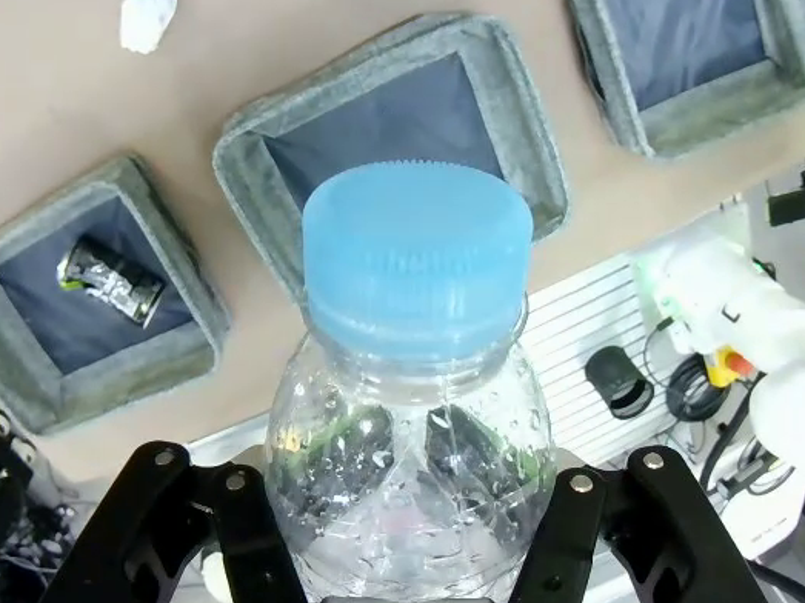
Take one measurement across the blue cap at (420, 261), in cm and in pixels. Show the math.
True span: about 3.5 cm
Edges: (305, 261), (528, 261)
Span in pixels = 528 - 305 = 223 px
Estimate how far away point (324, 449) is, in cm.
9.5
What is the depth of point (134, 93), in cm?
48.9
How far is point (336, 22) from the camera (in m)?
0.507
